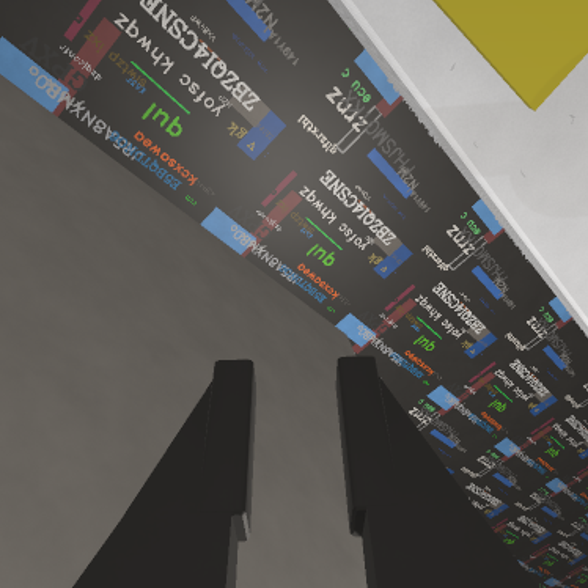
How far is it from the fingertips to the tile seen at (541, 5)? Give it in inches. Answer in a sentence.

Measured at the fingertips, my distance to the tile seen at (541, 5) is 5.4 in.

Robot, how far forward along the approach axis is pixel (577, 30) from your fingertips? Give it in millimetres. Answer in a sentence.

The forward distance from the fingertips along the tool axis to pixel (577, 30) is 108 mm.

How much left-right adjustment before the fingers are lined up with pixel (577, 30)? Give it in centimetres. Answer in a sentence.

The lateral shift required before the jaws line up with pixel (577, 30) is 9.1 cm to the right.

